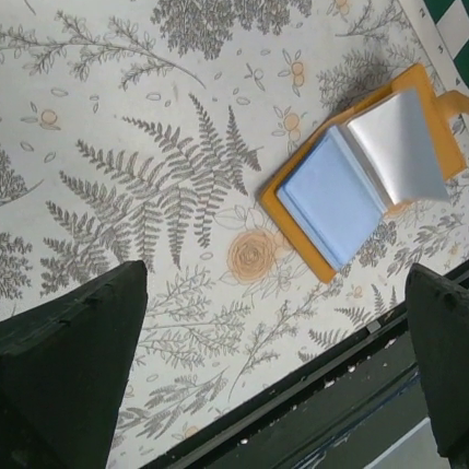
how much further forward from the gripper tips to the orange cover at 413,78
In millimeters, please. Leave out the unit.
211
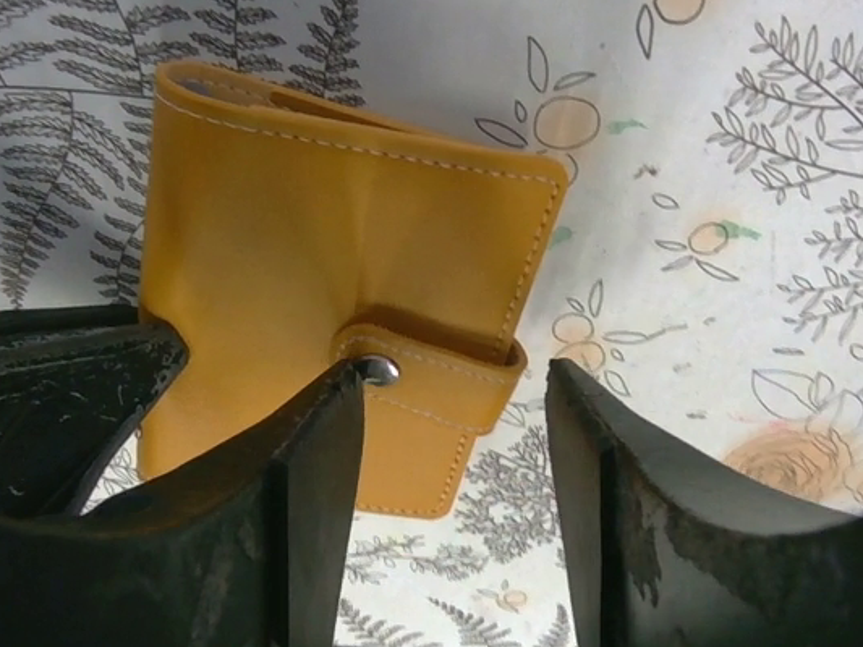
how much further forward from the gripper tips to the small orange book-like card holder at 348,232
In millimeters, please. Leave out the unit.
10
